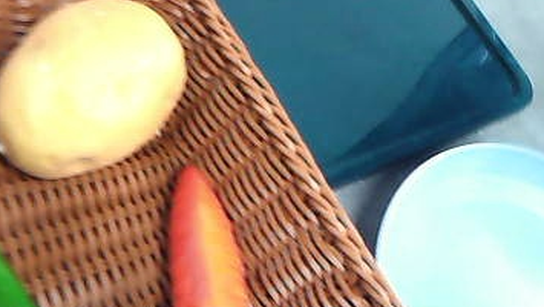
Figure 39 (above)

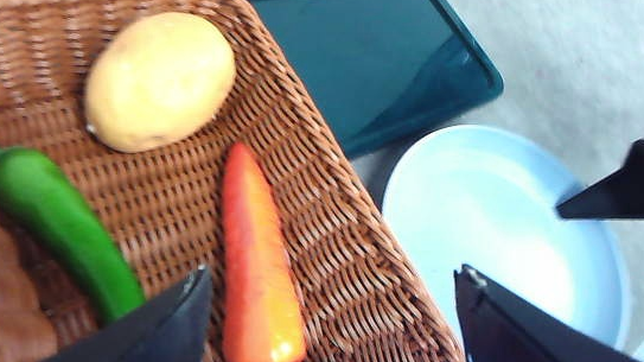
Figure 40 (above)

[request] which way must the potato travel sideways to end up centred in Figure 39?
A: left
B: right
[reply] B
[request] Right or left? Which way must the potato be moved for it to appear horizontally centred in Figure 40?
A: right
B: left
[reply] A
